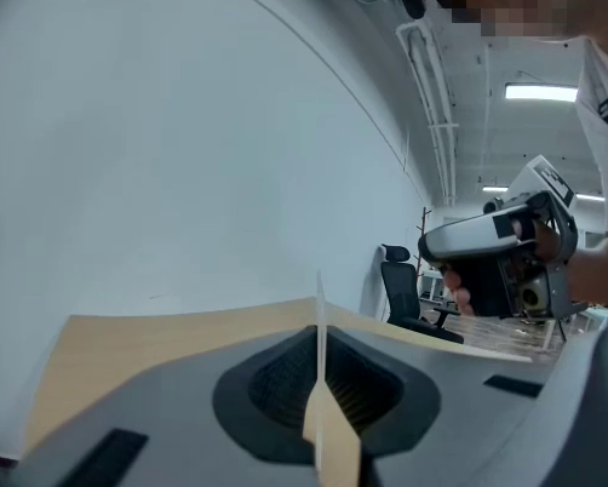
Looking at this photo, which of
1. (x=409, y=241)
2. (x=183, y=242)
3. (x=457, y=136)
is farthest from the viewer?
(x=457, y=136)

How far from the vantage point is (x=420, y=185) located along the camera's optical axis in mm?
2645

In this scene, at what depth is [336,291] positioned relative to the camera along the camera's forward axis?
3.701 ft

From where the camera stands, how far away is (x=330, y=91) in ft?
2.794

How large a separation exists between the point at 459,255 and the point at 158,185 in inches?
25.25

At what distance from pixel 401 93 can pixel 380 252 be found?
2.044m

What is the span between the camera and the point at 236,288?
25.83 inches

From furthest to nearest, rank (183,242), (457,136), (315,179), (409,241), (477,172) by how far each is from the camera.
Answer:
1. (477,172)
2. (457,136)
3. (409,241)
4. (315,179)
5. (183,242)

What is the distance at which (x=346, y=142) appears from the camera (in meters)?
1.023

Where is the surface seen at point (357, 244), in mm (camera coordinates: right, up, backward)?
(380, -6, -1254)

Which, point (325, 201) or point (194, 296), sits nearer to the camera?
point (194, 296)

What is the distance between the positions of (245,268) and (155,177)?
42.0 centimetres

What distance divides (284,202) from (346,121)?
73.3cm

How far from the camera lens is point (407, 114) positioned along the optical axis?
1875 millimetres

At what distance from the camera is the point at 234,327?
20.65 inches

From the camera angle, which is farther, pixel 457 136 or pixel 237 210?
pixel 457 136

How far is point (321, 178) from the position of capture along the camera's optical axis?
2.972 feet

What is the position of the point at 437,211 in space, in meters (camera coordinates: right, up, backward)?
(3.657, 0.870, -4.238)

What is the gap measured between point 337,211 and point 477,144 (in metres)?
4.076

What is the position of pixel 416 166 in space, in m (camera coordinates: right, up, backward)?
(1.658, 1.149, -2.311)

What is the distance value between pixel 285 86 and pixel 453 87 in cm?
297.5

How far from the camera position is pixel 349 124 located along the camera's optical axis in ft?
3.347
